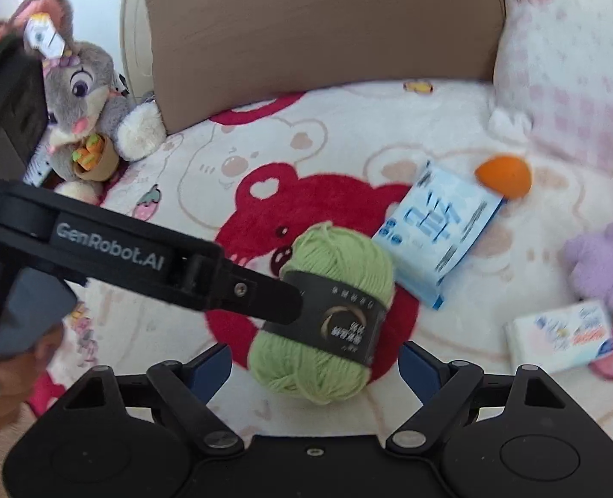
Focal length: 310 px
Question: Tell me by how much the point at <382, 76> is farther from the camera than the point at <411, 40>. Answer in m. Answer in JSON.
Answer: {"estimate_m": 0.063}

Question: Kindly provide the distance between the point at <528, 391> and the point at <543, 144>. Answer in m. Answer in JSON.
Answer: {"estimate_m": 0.283}

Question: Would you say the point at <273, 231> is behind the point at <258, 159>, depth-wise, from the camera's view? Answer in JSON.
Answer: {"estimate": false}

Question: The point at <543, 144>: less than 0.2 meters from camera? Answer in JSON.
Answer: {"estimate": false}

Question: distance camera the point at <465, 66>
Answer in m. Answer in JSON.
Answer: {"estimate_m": 0.314}

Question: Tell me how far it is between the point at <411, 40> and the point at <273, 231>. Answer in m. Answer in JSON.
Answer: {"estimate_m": 0.289}

